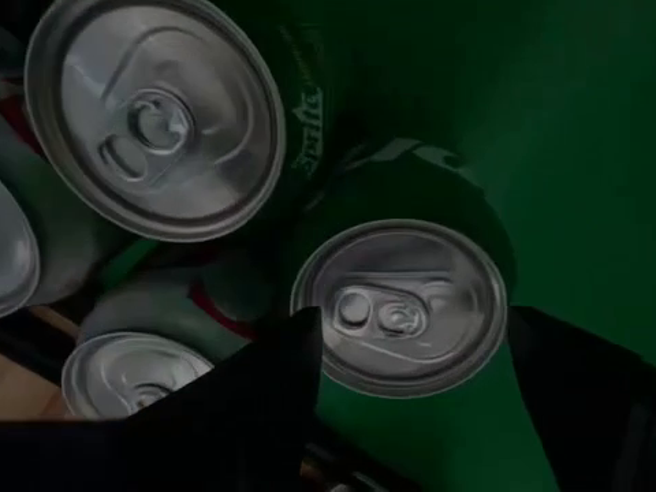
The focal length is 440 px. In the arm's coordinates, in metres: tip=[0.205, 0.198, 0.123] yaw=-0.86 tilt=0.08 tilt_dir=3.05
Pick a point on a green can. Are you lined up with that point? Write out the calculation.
Green can: at (399, 261)
Going straight down, the gripper lands at: (411, 320)
Offset right in the picture ≈ -0.003 m
Offset up in the picture ≈ 0.016 m
Picture right, in the arm's axes = (cos(yaw), sin(yaw)) = (cos(-0.86), sin(-0.86)) = (0.652, -0.758)
Picture up, in the arm's axes = (-sin(yaw), cos(yaw)) = (0.758, 0.652)
Move = offset right × picture right + offset up × picture up = -0.003 × (0.652, -0.758) + 0.016 × (0.758, 0.652) = (0.010, 0.013) m
Target = tip + move = (0.205, 0.198) + (0.010, 0.013) = (0.215, 0.211) m
Distance to move = √(0.010² + 0.013²) = 0.016 m
Lined up (within 0.02 m)? 0.016 < 0.02, so yes
